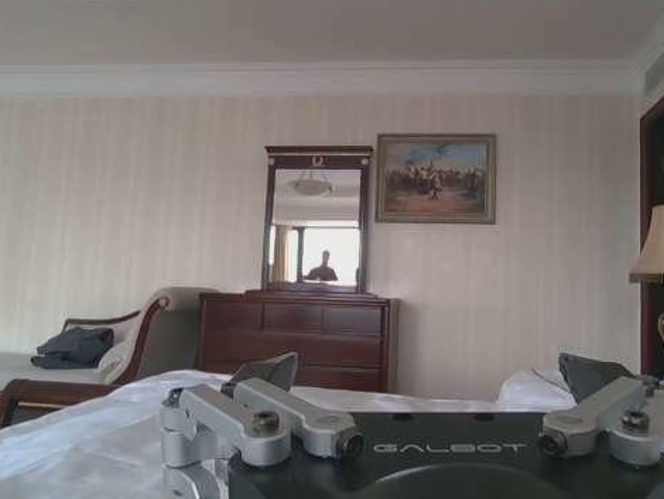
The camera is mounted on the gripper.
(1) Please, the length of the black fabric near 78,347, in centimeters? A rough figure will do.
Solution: 43 cm.
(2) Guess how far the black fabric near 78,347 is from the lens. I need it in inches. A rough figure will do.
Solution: 130 in.
